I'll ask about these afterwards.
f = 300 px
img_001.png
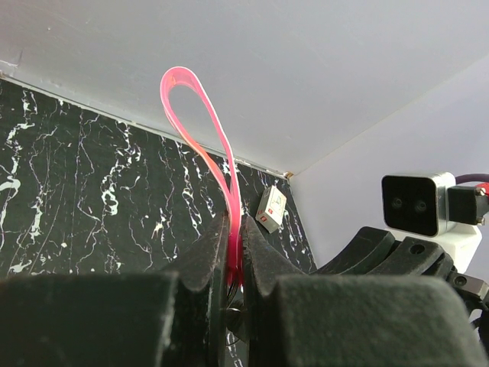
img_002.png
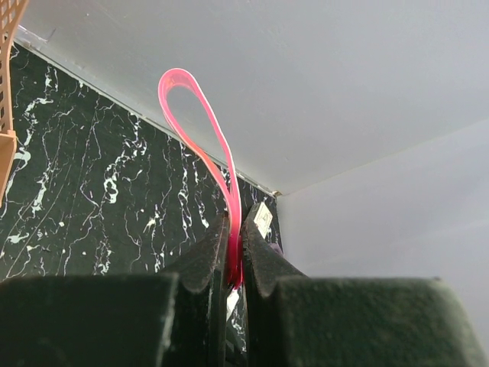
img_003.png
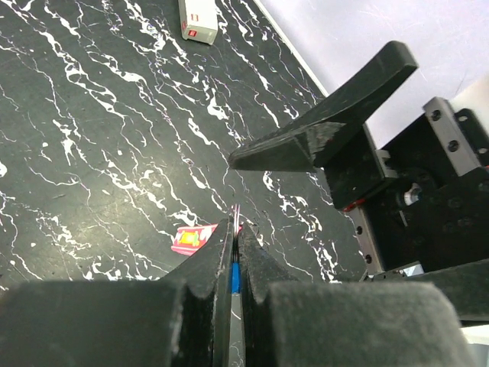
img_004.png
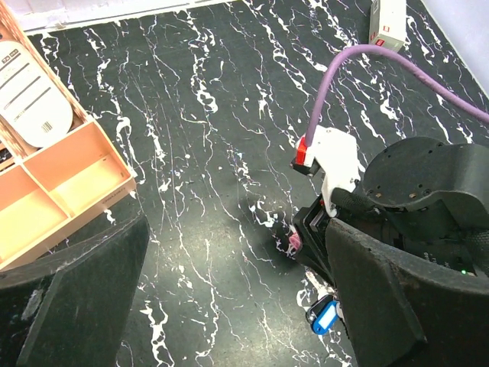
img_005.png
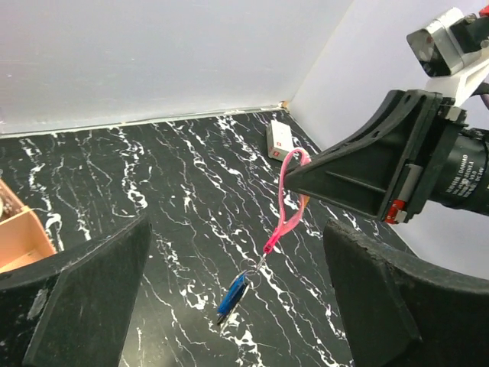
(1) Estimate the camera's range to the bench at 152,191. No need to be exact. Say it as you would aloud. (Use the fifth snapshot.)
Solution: Fifty-three centimetres
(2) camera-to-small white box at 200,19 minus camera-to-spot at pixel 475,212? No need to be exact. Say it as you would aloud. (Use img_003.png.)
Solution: Thirty-five centimetres
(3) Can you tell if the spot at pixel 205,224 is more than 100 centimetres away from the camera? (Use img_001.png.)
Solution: Nope
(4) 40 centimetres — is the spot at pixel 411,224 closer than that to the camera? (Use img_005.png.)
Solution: Nope
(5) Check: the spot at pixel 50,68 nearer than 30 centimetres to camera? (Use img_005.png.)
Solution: Nope
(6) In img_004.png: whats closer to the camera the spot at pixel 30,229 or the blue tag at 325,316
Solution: The spot at pixel 30,229
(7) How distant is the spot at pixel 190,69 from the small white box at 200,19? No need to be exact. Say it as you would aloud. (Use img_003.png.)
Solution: Eight centimetres
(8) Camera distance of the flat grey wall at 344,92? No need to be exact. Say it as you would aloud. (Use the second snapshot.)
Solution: Sixty-three centimetres
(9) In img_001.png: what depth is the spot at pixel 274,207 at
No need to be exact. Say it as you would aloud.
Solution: Seventy-two centimetres
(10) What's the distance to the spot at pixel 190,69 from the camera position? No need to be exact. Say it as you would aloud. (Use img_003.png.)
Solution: Fifty centimetres
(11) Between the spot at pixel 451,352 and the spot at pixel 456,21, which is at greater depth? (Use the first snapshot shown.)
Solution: The spot at pixel 456,21
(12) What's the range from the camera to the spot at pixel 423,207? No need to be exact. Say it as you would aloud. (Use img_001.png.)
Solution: Twenty centimetres
